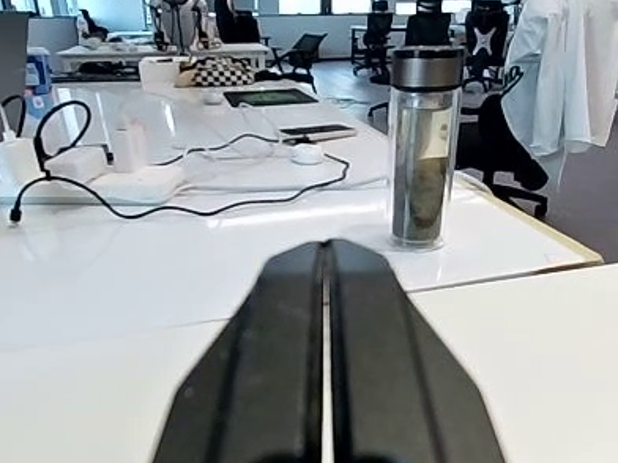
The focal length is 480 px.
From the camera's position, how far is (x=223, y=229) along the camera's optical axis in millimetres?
545

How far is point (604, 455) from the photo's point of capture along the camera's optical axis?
25.1 cm

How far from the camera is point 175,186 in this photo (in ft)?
2.163

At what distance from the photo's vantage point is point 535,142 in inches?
61.73

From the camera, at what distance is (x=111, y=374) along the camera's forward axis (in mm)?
313

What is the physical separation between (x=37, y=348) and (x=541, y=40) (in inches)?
62.59

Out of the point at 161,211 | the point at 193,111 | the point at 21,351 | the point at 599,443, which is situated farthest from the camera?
the point at 193,111

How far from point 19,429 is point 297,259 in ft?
0.880

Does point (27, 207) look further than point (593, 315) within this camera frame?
Yes

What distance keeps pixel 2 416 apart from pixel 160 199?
36.9 centimetres

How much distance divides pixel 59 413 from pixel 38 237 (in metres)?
0.302

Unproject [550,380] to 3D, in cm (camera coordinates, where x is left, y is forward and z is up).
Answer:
(-15.4, 30.5, -9.5)

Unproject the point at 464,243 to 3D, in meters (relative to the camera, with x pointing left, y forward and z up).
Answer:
(-0.163, 0.502, -0.013)

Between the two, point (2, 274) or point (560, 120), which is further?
point (560, 120)

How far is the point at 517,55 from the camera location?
1.544 meters

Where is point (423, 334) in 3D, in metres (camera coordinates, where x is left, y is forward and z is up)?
(-0.016, 0.068, -0.015)

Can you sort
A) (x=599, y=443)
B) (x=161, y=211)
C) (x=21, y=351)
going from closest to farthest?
(x=599, y=443) < (x=21, y=351) < (x=161, y=211)

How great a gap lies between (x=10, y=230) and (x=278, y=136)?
53.7 cm

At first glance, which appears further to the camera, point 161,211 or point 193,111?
point 193,111

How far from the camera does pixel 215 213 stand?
1.919ft

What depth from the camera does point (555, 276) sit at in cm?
42.8

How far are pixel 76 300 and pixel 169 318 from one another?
92 mm

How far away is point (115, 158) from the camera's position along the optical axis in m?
0.654
